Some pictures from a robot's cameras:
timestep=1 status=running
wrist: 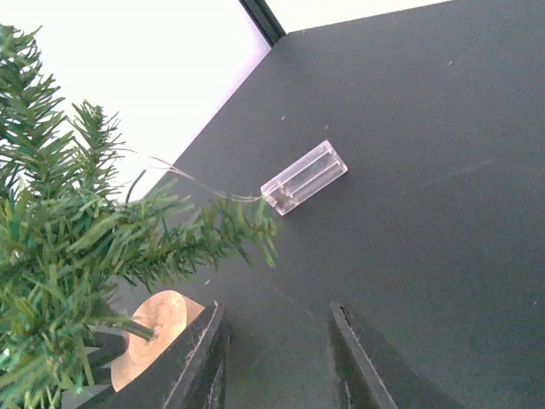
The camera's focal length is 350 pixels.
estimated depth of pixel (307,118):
40.8cm
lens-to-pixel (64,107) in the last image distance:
52.7cm
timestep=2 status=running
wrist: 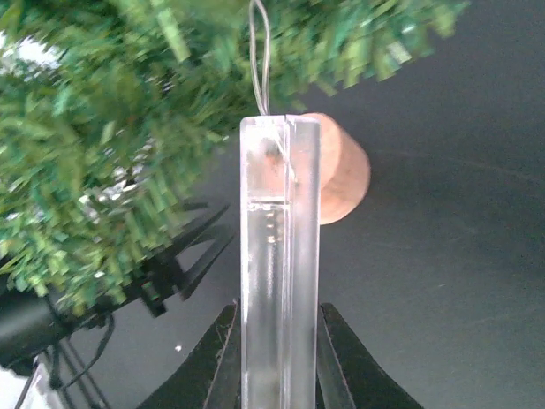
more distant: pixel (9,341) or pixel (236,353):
pixel (9,341)
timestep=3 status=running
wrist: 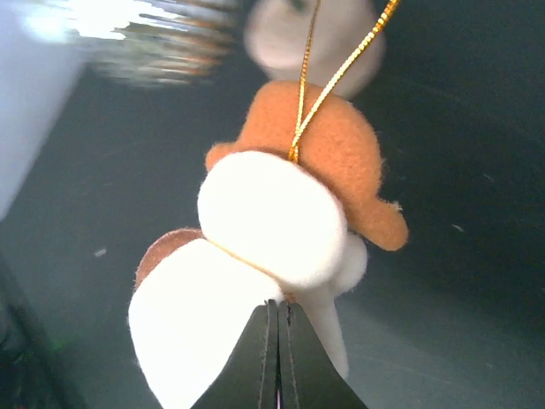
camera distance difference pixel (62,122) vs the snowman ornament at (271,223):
37.2cm
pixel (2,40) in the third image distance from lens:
47.7cm
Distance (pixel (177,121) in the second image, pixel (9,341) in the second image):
22.3cm
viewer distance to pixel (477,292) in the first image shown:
19.4cm
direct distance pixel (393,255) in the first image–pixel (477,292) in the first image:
5.6cm
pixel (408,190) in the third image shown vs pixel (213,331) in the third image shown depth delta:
10.9cm
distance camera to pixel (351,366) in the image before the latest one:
6.1cm
